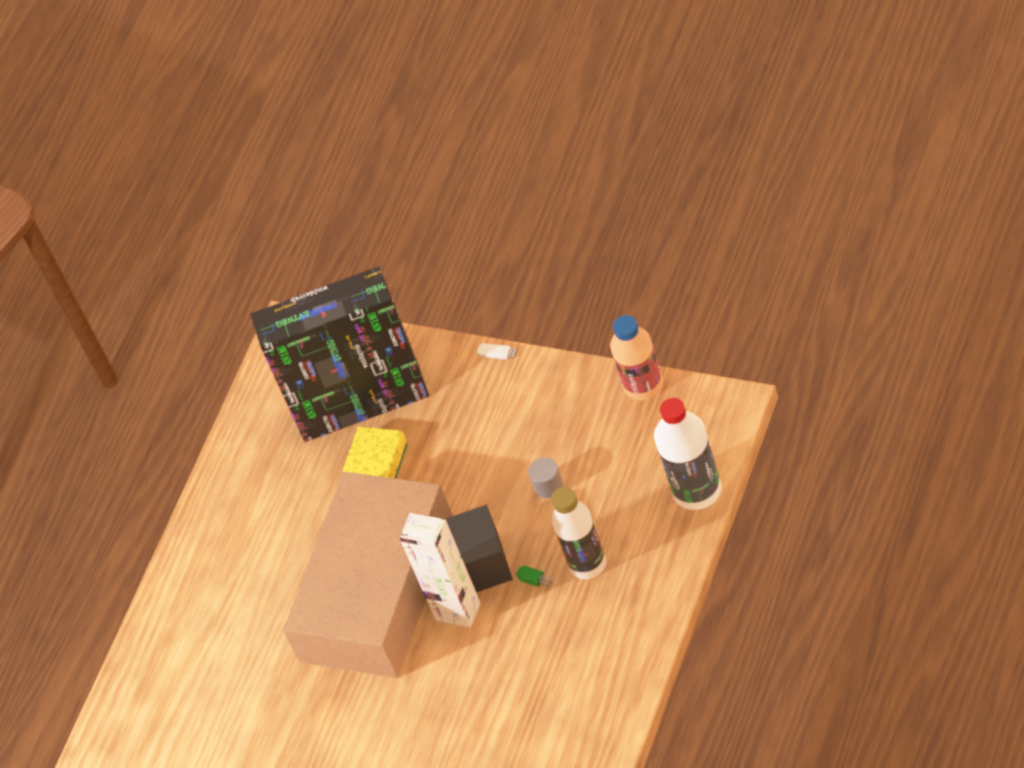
### Are the camera and the cylinder near [545, 476] separated by more than 5.7 meters?
(A) Yes (B) No
(B) No

### Along the viewing direction, how far away is the plug near [534, 576]?
(A) 4.13 meters (B) 9.29 meters (C) 6.19 meters (D) 13.94 meters
(A) 4.13 meters

### Which is at less depth: point [381, 583] or point [736, 55]?
(A) point [381, 583] (B) point [736, 55]
(A) point [381, 583]

### From the camera, how far is the box near [440, 569]?
(A) 4.02 meters (B) 7.91 meters (C) 1.04 meters (D) 2.04 meters
(A) 4.02 meters

